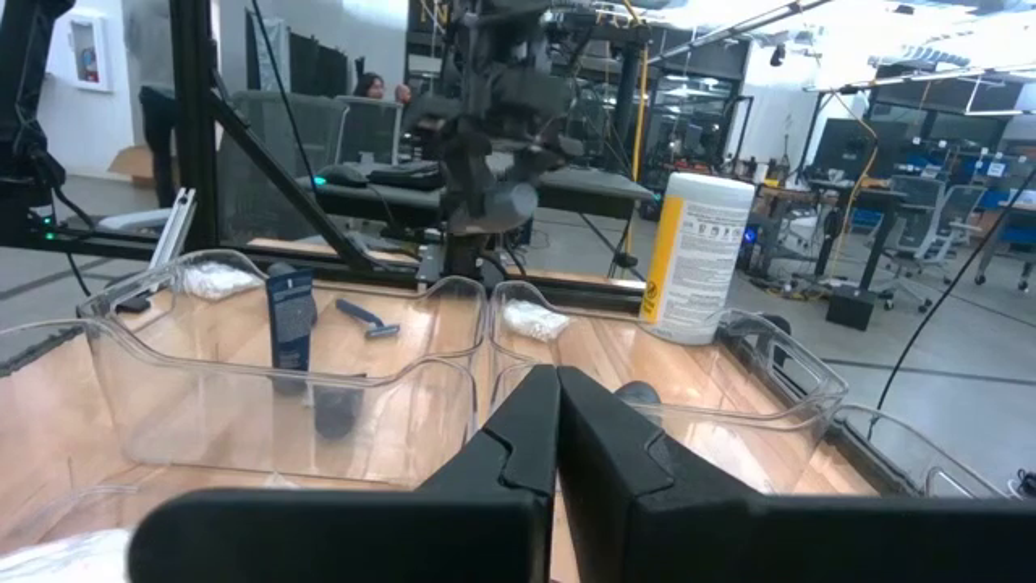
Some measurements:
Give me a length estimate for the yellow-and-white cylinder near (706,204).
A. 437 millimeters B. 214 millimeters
B. 214 millimeters
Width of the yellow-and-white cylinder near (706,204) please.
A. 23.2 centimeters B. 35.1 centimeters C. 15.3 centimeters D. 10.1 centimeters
D. 10.1 centimeters
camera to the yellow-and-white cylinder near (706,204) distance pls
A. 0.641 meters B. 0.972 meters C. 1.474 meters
A. 0.641 meters
